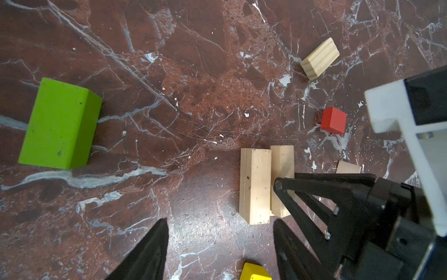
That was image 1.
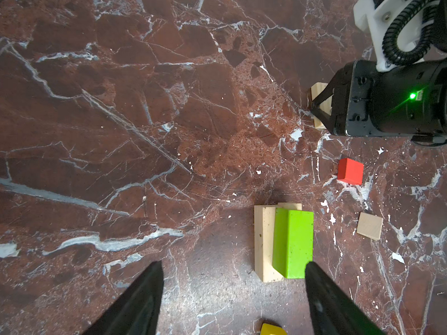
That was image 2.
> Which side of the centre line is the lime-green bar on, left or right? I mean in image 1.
left
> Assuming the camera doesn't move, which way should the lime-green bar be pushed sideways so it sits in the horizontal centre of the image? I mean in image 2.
left
